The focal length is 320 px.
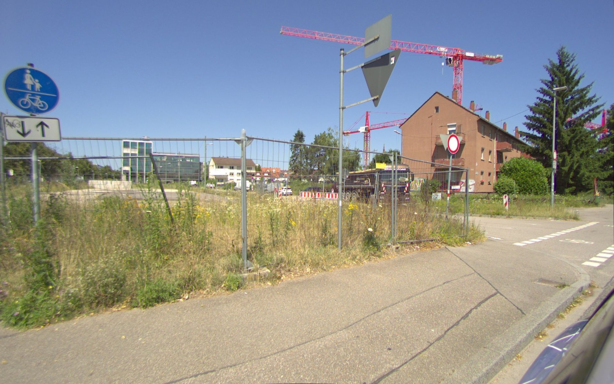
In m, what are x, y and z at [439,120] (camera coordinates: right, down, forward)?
(16.88, -8.07, 39.31)

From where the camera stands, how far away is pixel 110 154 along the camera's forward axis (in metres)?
4.33

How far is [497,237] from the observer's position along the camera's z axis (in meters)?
10.1

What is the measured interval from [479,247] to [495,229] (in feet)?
17.7

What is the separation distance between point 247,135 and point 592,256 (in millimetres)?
8258

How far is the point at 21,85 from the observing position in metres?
4.29

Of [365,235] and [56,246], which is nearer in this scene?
[56,246]

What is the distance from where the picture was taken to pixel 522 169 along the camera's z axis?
3660 cm

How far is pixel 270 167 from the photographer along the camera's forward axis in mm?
4711

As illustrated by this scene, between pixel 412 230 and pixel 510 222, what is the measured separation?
1065cm

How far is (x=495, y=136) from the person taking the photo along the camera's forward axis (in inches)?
1652

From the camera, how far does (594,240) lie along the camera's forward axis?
31.4 ft

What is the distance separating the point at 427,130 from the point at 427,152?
8.90ft

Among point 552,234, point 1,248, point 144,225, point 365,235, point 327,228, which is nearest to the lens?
point 1,248

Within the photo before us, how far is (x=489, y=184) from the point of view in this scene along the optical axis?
40168mm

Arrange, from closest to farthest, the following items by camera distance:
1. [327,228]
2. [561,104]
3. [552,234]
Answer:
[327,228]
[552,234]
[561,104]

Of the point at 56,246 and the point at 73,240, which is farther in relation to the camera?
the point at 73,240

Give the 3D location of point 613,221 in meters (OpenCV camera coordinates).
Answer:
(14.93, 1.53, 15.25)

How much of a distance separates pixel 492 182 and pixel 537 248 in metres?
37.7

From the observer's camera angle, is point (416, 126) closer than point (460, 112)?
No

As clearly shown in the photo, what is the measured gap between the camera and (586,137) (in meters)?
38.6

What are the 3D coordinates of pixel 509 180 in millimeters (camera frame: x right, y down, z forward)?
(21846, -841, 33507)

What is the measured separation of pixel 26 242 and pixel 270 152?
128 inches
